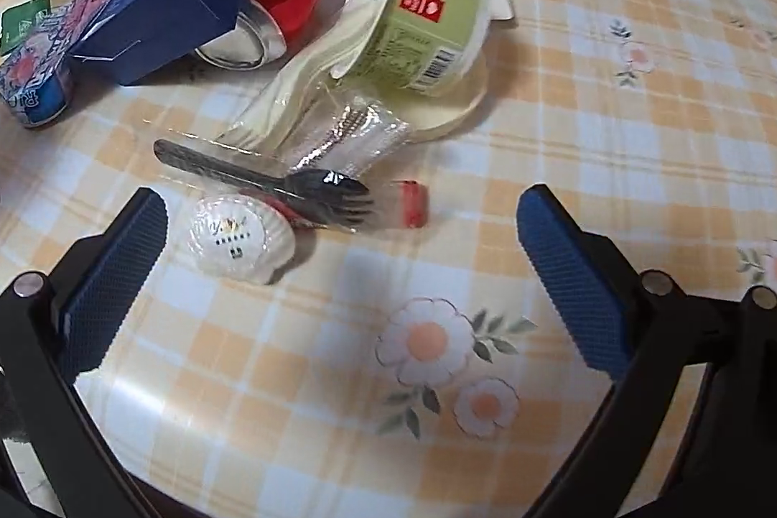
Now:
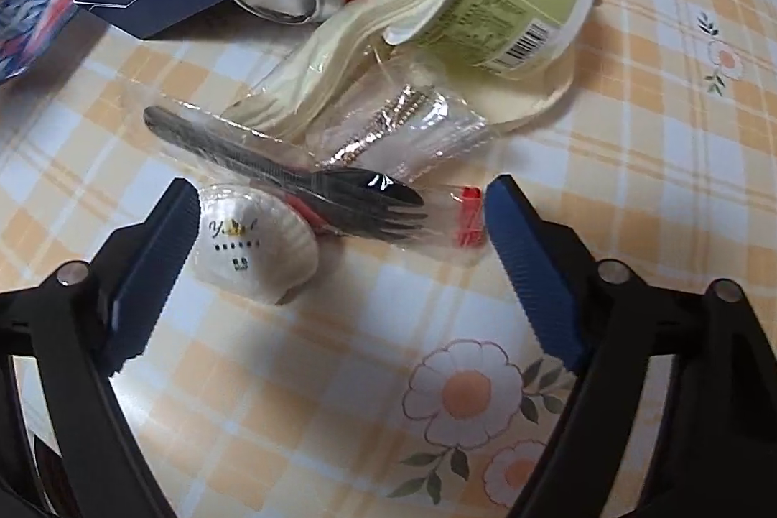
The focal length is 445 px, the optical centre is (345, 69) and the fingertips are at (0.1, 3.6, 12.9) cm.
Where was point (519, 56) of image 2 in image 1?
[434, 76]
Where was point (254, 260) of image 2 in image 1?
[247, 249]
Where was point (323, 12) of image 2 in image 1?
[270, 55]
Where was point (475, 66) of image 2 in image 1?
[403, 88]
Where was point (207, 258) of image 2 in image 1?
[210, 251]
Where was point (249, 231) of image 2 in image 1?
[241, 226]
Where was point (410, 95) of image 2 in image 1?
[351, 113]
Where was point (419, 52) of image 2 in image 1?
[356, 81]
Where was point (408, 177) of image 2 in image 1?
[355, 173]
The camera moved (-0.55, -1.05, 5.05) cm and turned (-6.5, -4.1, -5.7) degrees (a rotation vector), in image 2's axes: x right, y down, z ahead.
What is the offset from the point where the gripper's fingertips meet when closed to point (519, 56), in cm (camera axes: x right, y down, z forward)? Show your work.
Same point in image 1: (434, 76)
Lens distortion: too large to triangulate
Depth ~ 15.1 cm
Right of the camera ~ 6.3 cm
Down from the camera ~ -0.5 cm
From the fingertips = (right, down, depth) - fingertips = (6.3, -0.5, 15.1) - (0.1, 3.6, 12.9) = (6.2, -4.1, 2.2) cm
Would closing now pinch that exact spot? no
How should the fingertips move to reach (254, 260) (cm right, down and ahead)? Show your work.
Same point in image 1: (247, 249)
Lens distortion: significant, but it mostly cancels in the depth
Without the rotation = (247, 249) rotated by (6.5, 4.1, 5.7) degrees = (269, 182)
Shift in y = 182 - 260 = -78 px
Pixels from centre = 182 - 69 = 113 px
Depth = (focal length * move down - pixels from centre * move ahead) / shift = (445 * (-1.05) - 113 * 5.05) / (-78) = (-467.25 - 570.65) / (-78) = -1037.9 / (-78) = 13.3 cm
Right of the camera ~ -3.0 cm
Down from the camera ~ 6.2 cm
From the fingertips = (right, down, depth) - fingertips = (-3.0, 6.2, 13.3) - (0.1, 3.6, 12.9) = (-3.1, 2.6, 0.4) cm
Would closing now pinch that exact spot? no
